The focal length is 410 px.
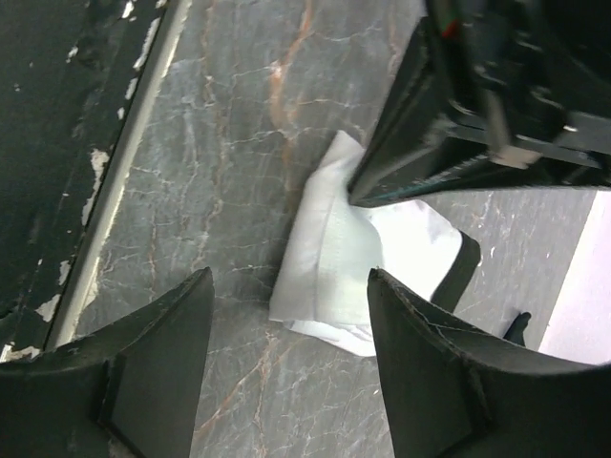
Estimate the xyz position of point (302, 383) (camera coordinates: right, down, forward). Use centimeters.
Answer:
(-0.2, 8.7, 23.3)

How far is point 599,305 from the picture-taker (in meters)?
0.634

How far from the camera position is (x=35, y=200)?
11.8 centimetres

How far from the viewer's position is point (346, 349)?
0.234 m

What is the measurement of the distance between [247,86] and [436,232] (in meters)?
0.149

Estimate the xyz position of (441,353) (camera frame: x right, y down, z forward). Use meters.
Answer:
(0.025, 0.023, 0.077)

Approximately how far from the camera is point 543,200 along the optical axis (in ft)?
1.531

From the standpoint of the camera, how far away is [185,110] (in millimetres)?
144

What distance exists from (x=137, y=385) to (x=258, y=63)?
12.6 cm

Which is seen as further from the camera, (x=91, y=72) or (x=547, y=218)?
(x=547, y=218)

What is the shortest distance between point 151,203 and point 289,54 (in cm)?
8.3

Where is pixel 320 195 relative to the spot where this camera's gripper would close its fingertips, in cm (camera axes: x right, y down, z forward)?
(1.2, -3.2, 3.6)

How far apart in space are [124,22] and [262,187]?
0.259 feet

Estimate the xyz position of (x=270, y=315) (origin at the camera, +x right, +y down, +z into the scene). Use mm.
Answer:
(-16, 39, 187)

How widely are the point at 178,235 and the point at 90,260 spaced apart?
0.105 ft

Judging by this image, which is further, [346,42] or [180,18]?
[346,42]

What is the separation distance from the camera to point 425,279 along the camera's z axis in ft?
0.809

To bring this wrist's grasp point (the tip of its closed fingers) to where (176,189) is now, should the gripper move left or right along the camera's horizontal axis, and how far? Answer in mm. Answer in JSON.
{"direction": "left", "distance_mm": 42}

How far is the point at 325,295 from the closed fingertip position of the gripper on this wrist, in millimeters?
28

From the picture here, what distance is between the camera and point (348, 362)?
263mm

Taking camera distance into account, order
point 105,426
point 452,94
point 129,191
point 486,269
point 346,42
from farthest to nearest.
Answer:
point 486,269, point 346,42, point 129,191, point 452,94, point 105,426

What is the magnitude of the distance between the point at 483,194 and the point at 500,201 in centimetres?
4.3

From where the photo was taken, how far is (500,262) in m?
0.418

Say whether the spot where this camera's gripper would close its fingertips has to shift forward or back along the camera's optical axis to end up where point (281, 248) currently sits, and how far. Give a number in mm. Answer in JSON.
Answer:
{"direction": "forward", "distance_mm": 45}

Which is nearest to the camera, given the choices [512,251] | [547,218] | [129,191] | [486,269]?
[129,191]

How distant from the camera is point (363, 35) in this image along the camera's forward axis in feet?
0.645

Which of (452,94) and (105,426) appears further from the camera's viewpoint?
(452,94)
